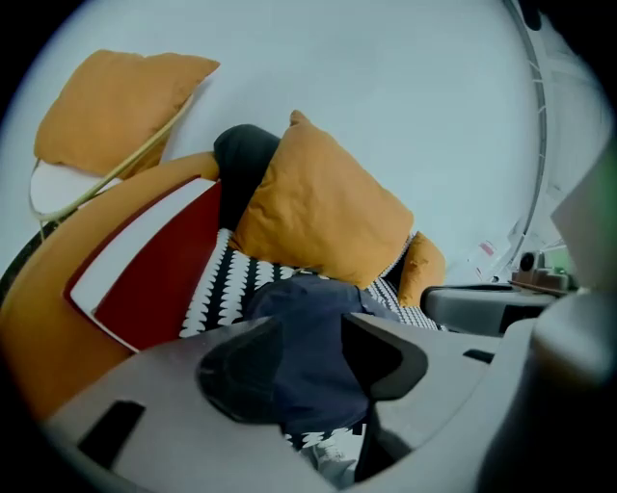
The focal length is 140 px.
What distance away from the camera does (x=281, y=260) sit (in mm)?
401

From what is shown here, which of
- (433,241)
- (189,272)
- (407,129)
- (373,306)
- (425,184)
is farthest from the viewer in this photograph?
(433,241)

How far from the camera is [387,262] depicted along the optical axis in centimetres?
46.6

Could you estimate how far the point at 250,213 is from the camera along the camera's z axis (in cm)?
34.1

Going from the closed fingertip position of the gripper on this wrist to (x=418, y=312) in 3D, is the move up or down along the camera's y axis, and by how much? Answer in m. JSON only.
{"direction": "down", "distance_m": 0.334}

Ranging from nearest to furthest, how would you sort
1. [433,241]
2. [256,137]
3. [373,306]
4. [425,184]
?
1. [373,306]
2. [256,137]
3. [425,184]
4. [433,241]

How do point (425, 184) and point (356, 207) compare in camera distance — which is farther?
point (425, 184)

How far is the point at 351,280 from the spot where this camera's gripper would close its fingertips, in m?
0.400

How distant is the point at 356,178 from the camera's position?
342mm

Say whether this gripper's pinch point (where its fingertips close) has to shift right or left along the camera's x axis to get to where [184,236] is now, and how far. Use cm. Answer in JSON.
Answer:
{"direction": "left", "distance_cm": 18.6}

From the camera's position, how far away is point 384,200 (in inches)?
15.22

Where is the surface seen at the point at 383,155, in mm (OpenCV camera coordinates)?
(288, -357, 490)

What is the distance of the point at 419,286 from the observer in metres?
0.633

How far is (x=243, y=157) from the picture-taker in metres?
0.349

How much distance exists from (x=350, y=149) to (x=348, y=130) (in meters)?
0.069

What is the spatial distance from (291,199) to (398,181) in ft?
1.778

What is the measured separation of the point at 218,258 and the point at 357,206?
0.374 meters

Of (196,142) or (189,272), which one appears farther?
(196,142)

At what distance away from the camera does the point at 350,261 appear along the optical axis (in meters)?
0.415

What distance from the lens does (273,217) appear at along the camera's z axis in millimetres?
330

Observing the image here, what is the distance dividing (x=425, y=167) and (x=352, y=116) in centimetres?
43.2

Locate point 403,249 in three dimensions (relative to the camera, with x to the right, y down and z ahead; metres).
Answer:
(0.509, 0.027, 0.719)

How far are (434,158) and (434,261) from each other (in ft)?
1.750

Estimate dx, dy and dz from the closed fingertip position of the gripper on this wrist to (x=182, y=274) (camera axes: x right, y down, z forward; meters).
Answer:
(-0.207, -0.007, 0.071)

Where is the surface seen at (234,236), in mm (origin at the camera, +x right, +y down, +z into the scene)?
(-208, -24, 372)

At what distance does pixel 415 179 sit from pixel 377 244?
45.8 centimetres

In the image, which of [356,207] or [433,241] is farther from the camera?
[433,241]
